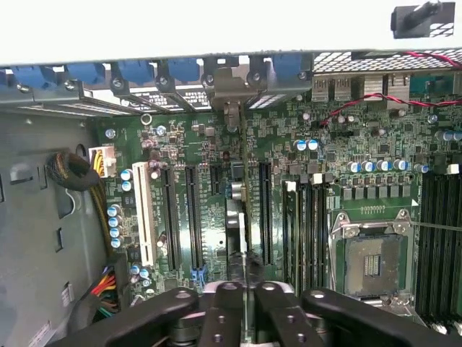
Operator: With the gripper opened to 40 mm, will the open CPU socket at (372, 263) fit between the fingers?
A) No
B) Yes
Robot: A)
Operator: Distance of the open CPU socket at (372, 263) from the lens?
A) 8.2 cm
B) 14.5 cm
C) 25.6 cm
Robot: C)
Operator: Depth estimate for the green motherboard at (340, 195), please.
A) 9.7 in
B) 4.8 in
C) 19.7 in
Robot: A)
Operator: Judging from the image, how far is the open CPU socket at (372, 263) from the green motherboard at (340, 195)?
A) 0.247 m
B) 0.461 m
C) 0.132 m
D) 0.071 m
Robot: D)
